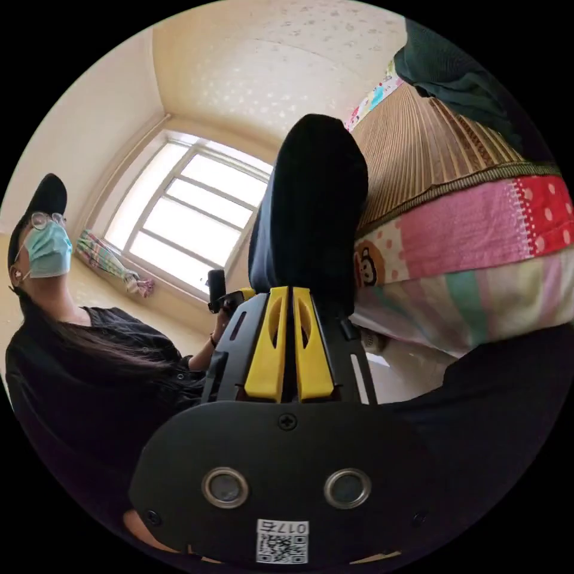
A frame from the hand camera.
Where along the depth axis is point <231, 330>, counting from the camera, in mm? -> Roughly 84 mm from the viewpoint.
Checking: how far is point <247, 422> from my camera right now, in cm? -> It's roughly 4.4 cm from the lens.
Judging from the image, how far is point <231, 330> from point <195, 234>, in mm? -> About 1836 mm.
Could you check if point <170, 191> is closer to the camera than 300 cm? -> yes
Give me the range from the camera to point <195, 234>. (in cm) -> About 153.4 cm from the camera.
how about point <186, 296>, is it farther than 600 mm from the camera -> yes
